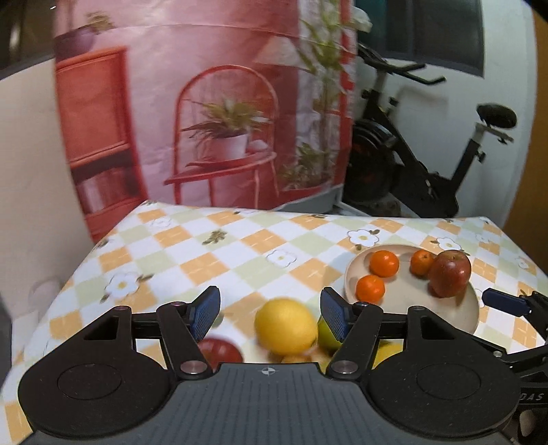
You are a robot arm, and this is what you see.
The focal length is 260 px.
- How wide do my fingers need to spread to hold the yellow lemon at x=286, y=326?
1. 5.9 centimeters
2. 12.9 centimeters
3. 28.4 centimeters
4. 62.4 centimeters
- 1
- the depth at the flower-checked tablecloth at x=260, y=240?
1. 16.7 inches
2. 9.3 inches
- 1
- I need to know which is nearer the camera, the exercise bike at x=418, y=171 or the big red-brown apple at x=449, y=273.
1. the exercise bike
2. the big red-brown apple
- 2
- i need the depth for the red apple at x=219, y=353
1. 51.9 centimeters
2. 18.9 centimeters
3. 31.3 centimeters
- 2
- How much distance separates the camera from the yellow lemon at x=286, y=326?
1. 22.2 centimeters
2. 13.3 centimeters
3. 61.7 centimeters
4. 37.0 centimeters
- 1
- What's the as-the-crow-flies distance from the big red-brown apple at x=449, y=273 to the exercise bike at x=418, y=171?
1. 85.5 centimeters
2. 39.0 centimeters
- 1
